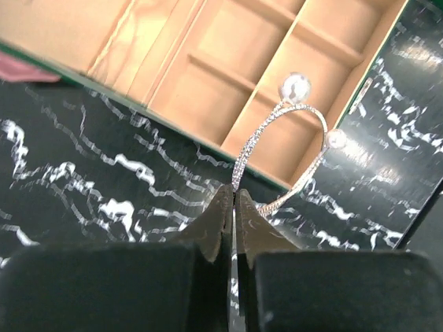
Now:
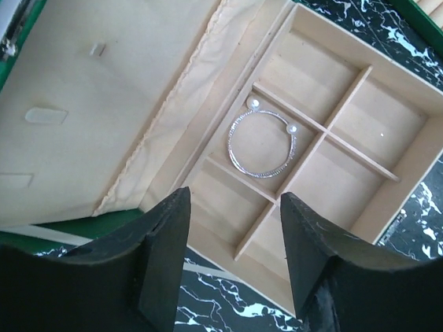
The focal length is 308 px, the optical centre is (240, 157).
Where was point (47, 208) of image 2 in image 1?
[47, 41]
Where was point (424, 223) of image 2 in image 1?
[388, 109]
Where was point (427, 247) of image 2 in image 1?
[393, 130]
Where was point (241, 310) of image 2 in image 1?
hidden
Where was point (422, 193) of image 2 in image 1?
[385, 83]
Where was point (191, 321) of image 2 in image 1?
[183, 226]
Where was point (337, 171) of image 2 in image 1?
[308, 65]
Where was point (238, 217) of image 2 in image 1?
[221, 116]
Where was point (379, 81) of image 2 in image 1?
out of view
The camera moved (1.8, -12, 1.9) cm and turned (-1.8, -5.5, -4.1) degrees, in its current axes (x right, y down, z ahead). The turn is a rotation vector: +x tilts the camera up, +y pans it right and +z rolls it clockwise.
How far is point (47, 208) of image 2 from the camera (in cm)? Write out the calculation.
Match in image 1: (47, 41)
Lens distortion: small
With the camera's turn undone = (47, 41) rotated by (1.8, 5.5, 4.1) degrees = (92, 24)
Disparity in y = 24 - 208 = -184 px
Pixels from centre = 24 - 157 = -133 px
Depth = (focal length × move down - pixels from centre × move ahead) / disparity = (308 × (-12) - (-133) × 1.9) / (-184) = (-3696 - (-252.7)) / (-184) = -3443.3 / (-184) = 18.7 cm
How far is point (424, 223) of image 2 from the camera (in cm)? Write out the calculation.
Match in image 1: (388, 109)
Lens distortion: small
With the camera's turn undone = (388, 109) rotated by (1.8, 5.5, 4.1) degrees = (431, 109)
Disparity in y = 109 - 223 = -114 px
Pixels from centre = 109 - 157 = -48 px
Depth = (focal length × move down - pixels from centre × move ahead) / disparity = (308 × (-12) - (-48) × 1.9) / (-114) = (-3696 - (-91.2)) / (-114) = -3604.8 / (-114) = 31.6 cm
